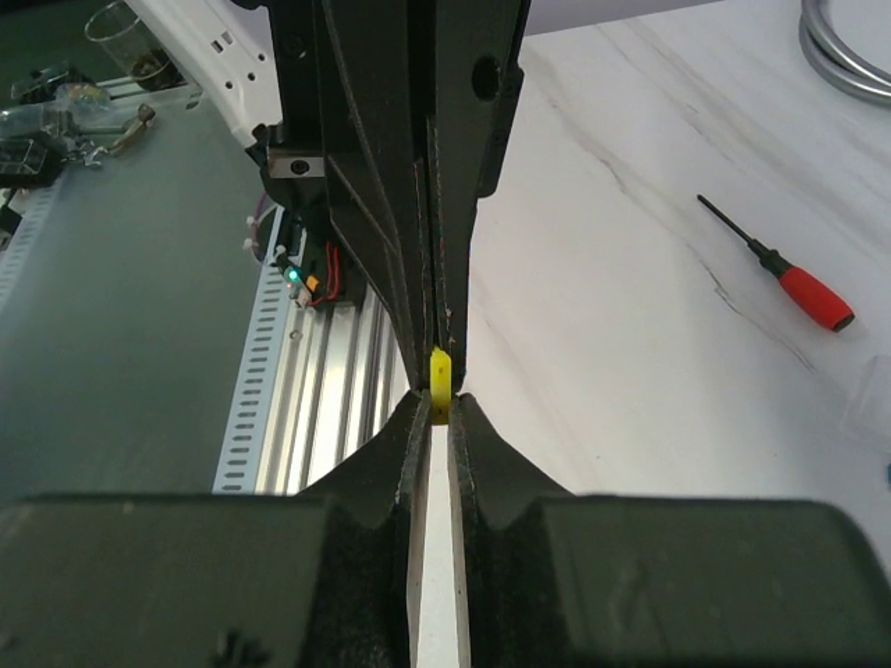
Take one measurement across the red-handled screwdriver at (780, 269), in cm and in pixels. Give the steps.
True span ≈ 14.8 cm
Edge pixels: (710, 211), (847, 325)
Apparent span = sqrt((847 - 710)^2 + (325 - 211)^2) = 178 px
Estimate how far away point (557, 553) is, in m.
0.032
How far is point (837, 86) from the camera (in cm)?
51.8
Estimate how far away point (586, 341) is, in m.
0.457
